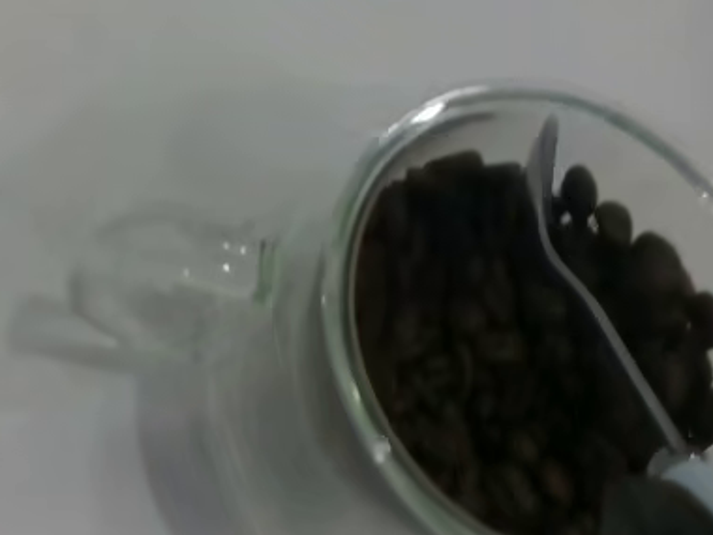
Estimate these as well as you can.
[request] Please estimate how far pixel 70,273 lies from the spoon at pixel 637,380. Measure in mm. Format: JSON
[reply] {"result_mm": 121}
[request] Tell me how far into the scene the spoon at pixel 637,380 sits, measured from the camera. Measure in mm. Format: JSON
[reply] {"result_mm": 207}
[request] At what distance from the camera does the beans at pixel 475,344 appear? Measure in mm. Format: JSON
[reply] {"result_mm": 201}
